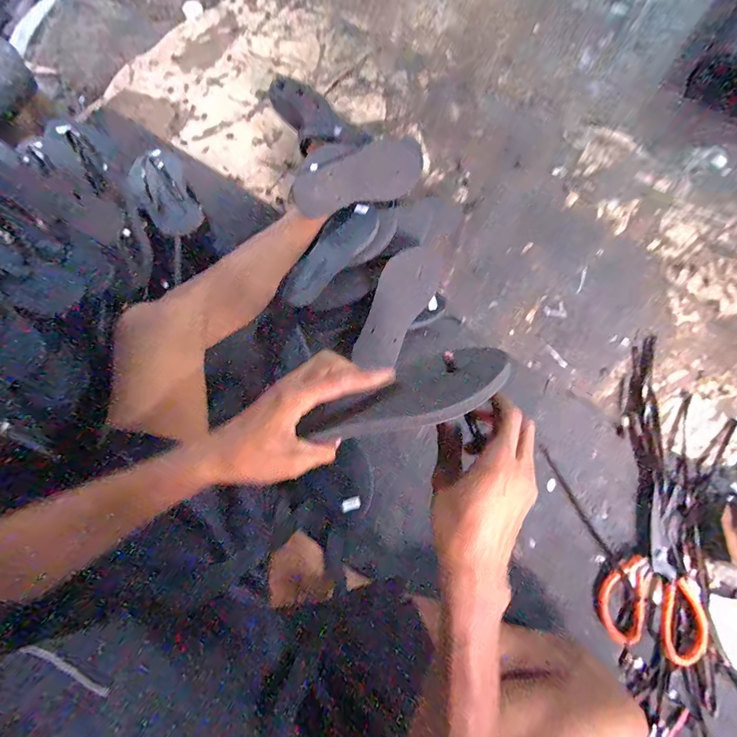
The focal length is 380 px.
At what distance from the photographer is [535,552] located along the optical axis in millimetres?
529

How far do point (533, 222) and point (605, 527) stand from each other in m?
0.523

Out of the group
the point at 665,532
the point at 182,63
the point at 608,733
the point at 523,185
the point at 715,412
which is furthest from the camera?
the point at 182,63

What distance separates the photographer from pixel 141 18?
2.976 ft

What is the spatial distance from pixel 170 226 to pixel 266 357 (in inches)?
10.88

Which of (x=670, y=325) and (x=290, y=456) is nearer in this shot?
(x=290, y=456)

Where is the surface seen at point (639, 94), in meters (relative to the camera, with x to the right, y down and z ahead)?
(0.578, -0.586, 0.801)

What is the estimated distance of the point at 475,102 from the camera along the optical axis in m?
0.783

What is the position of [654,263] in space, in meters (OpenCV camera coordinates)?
(0.508, -0.186, 0.669)

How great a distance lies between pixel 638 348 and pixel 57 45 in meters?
1.345

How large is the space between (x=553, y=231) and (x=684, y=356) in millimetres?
302

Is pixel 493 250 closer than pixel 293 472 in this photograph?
No

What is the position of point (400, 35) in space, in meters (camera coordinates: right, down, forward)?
(0.073, -0.750, 0.847)

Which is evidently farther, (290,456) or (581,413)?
(581,413)

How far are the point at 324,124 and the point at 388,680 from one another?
2.571 ft

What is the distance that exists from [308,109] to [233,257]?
319 mm

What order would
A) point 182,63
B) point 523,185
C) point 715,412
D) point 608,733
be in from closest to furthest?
point 608,733 < point 715,412 < point 523,185 < point 182,63

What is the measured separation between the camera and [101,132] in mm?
759

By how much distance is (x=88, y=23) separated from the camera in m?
0.864

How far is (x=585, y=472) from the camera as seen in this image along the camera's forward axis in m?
0.563

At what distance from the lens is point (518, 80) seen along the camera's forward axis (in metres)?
0.812

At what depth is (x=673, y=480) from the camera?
543 mm

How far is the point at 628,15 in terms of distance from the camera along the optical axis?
862 mm
